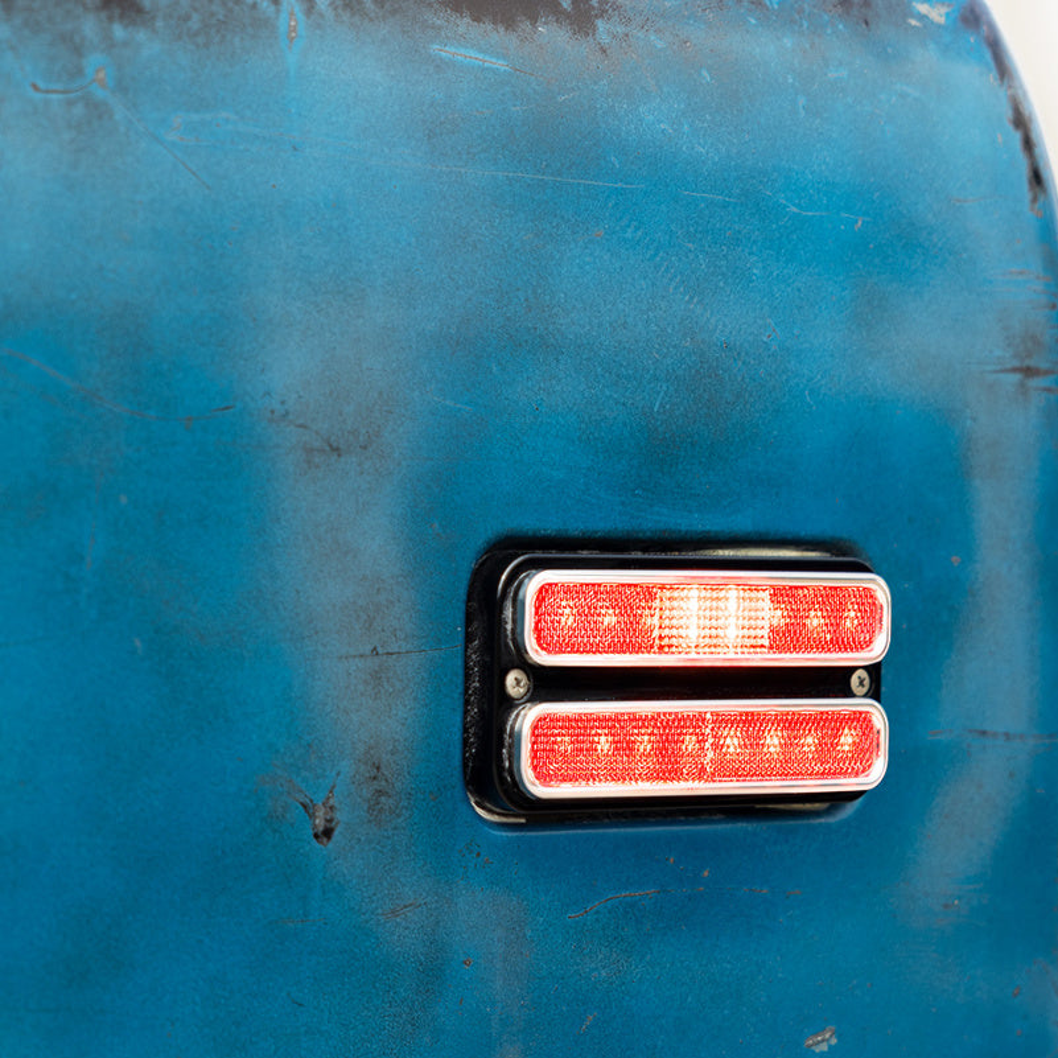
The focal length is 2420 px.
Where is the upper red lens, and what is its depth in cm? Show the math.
Location: (703, 618)
Edges: (522, 618), (888, 618)
Apparent size = 888 - 522 = 366 px
Real size ≈ 9.9 cm
Distance from the camera = focal length * real size / apparent size = 2420 * 9.9 / 366 = 65.5 cm
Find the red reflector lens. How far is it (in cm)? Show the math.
Location: (699, 748)
Edges: (515, 750), (886, 745)
Apparent size = sqrt((886 - 515)^2 + (750 - 745)^2) = 371 px
Real size ≈ 10.1 cm
Distance from the camera = focal length * real size / apparent size = 2420 * 10.1 / 371 = 65.9 cm
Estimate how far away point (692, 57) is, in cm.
67.5
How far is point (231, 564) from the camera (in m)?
0.612
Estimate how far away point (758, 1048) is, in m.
0.678
